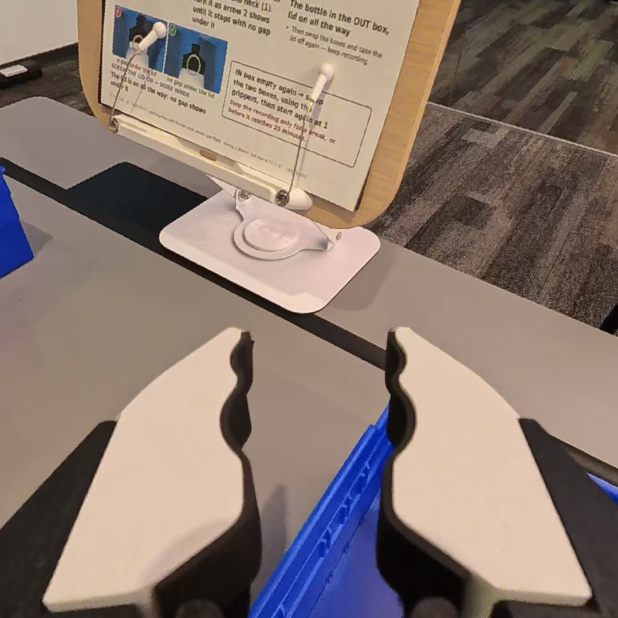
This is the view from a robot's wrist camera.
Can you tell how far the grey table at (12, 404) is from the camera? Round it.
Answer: Looks like 0.39 m.
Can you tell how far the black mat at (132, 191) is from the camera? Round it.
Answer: Looks like 0.63 m.
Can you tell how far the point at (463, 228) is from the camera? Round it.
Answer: Looks like 1.86 m.
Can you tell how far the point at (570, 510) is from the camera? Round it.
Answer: Looks like 0.07 m.
